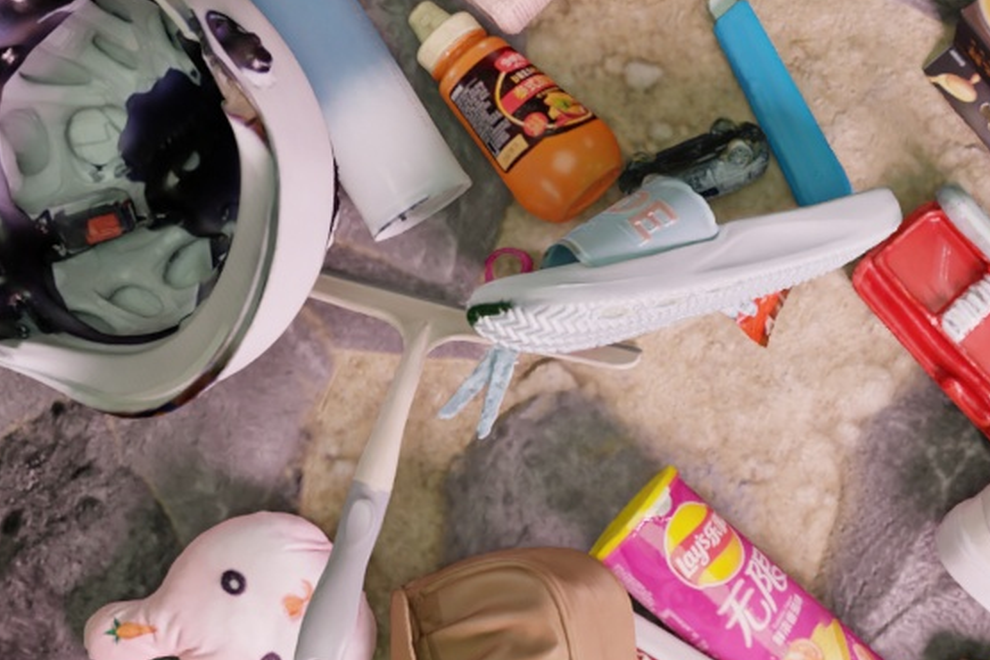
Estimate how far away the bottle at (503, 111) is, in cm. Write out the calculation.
Opposite edges: (410, 12), (598, 200)
Actual size across the line of sight ≈ 15.1 cm
Size in the image = √((598 − 410)² + (200 − 12)²) = 266 px
Focal length ≈ 1640 px
Distance = focal length × actual size ÷ size in the image = 1640 × 15.1 ÷ 266 = 93.1 cm
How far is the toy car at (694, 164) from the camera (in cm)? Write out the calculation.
Opposite edges: (623, 193), (760, 127)
Actual size across the line of sight ≈ 8.7 cm
Size in the image = √((760 − 623)² + (193 − 127)²) = 152 px
Distance = focal length × actual size ÷ size in the image = 1640 × 8.7 ÷ 152 = 93.9 cm
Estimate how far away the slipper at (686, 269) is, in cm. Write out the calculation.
Opposite edges: (467, 308), (897, 198)
Actual size across the line of sight ≈ 24.0 cm
Size in the image = √((897 − 467)² + (308 − 198)²) = 444 px
Distance = focal length × actual size ÷ size in the image = 1640 × 24.0 ÷ 444 = 88.6 cm
